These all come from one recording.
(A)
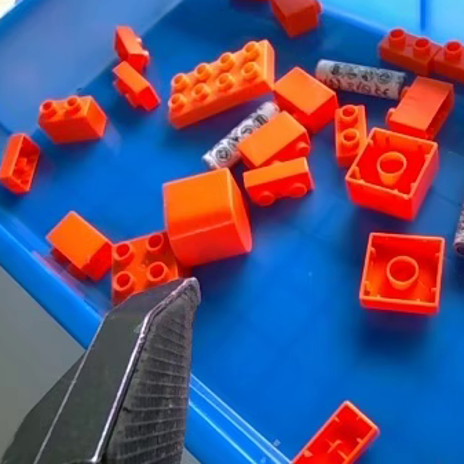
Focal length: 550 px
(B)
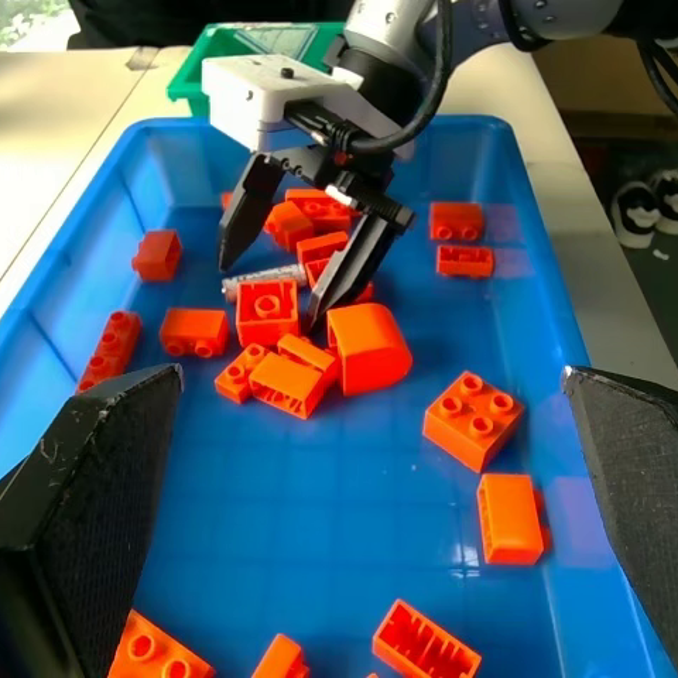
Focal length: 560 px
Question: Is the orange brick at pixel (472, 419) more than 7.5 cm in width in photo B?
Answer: Nope

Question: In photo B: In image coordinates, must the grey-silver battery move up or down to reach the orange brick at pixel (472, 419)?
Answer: down

